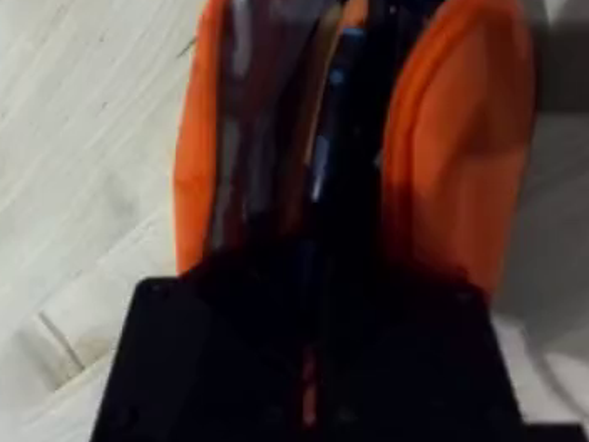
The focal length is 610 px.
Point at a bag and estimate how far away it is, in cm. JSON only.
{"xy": [450, 139], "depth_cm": 16.5}
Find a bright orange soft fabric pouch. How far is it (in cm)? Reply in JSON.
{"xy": [460, 107], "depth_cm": 16.6}
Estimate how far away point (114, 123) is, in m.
0.31
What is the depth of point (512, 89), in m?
0.18
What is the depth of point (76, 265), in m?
0.35
